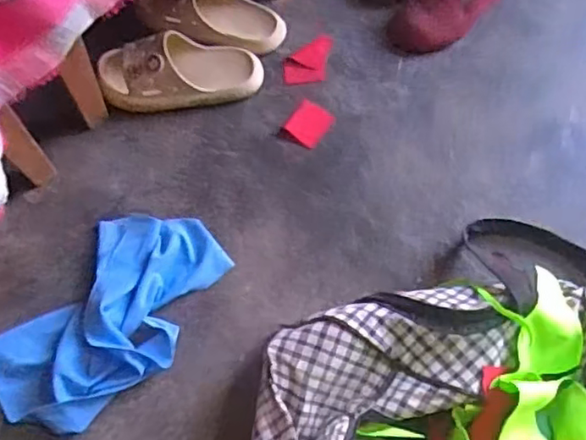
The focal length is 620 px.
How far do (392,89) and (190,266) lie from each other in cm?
37.2

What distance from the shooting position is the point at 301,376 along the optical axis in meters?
0.640

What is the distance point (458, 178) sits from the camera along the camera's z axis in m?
0.807

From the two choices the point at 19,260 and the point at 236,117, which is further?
the point at 236,117

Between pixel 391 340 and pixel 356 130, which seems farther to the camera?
pixel 356 130

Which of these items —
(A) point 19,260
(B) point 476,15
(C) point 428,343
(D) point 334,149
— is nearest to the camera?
(C) point 428,343

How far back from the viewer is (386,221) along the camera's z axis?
0.774 m

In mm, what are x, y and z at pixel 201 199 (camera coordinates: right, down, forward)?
(-117, -27, 787)

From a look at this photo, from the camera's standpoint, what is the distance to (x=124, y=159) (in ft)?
2.659

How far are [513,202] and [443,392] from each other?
285 millimetres

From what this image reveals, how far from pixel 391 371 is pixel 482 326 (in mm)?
108

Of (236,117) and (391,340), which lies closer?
(391,340)

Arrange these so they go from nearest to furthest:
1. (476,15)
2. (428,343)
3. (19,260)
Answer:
(428,343) → (19,260) → (476,15)

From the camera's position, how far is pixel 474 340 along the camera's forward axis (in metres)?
0.649

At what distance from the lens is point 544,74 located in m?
0.883

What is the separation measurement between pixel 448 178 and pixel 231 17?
376 mm

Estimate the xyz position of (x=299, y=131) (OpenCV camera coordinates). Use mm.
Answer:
(9, -119, 831)

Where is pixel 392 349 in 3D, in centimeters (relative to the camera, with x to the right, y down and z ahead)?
(10.7, 13.9, 66.1)

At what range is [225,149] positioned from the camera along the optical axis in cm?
82.0

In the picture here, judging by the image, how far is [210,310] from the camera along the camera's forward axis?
0.730m

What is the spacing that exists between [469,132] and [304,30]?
285 millimetres

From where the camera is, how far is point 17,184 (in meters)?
0.765

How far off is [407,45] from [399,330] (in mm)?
443
